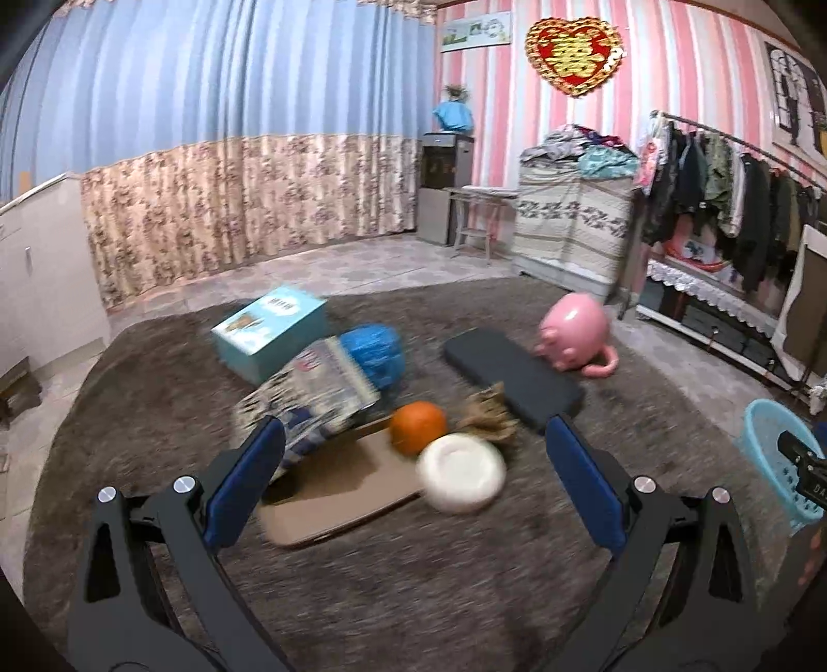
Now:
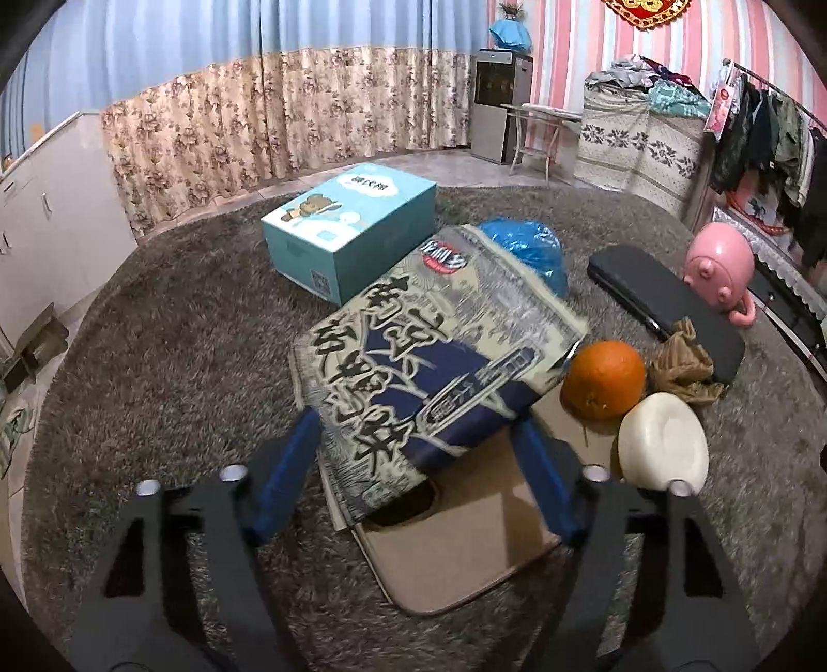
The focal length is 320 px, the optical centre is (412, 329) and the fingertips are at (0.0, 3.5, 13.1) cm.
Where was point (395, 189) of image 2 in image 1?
[296, 308]
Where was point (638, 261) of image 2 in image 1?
[485, 342]
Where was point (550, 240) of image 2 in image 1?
[388, 340]
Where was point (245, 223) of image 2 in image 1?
[204, 323]
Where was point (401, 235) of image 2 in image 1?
[299, 340]
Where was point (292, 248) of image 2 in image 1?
[231, 349]
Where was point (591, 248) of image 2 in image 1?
[451, 335]
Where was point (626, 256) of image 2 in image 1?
[475, 339]
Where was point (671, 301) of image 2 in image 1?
[508, 368]
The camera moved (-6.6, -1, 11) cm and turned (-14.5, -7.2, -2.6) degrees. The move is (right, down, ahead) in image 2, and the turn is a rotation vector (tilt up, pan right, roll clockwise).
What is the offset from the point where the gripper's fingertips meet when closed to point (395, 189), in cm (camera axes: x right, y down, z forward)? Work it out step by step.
In image 1: (296, 308)
Lens distortion: too large to triangulate
Depth ≈ 20.7 cm
Right of the camera ≈ -1.2 cm
Down from the camera ≈ -9.7 cm
Offset = (right, down, depth) − fingertips = (-1.2, -9.7, 20.7) − (0.0, 3.5, 13.1) = (-1.2, -13.2, 7.6) cm
Between the fingers? no
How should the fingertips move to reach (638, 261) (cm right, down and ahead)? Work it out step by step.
In image 1: (485, 342)
Lens distortion: too large to triangulate
Depth ≈ 22.0 cm
Right of the camera ≈ 19.4 cm
Down from the camera ≈ -5.8 cm
Offset = (right, down, depth) − fingertips = (19.4, -5.8, 22.0) − (0.0, 3.5, 13.1) = (19.4, -9.3, 8.9) cm
Between the fingers? no
